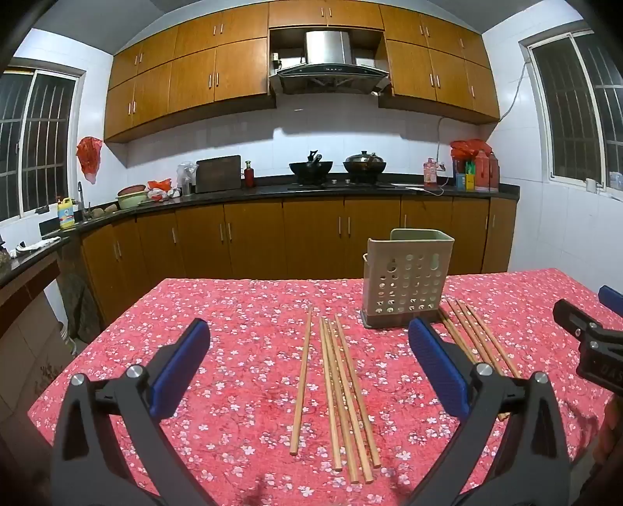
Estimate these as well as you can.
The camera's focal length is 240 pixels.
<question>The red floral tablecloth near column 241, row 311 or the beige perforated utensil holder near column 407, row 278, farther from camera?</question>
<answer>The red floral tablecloth, I'd say.</answer>
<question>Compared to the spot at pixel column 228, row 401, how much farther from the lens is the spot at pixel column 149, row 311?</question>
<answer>The spot at pixel column 149, row 311 is 0.17 m farther back.</answer>
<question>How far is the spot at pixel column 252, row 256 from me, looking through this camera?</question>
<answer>The camera is 1.56 m from the spot at pixel column 252, row 256.</answer>
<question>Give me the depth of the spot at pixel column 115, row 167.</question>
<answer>I'd say 1.69 m.</answer>
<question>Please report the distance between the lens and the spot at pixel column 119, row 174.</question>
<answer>Approximately 1.76 m.</answer>
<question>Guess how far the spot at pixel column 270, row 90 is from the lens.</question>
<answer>The camera is 1.44 m from the spot at pixel column 270, row 90.</answer>
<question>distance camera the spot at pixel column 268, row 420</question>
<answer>0.20 m.</answer>
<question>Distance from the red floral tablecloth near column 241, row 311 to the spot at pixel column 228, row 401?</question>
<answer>They're about 0.21 m apart.</answer>
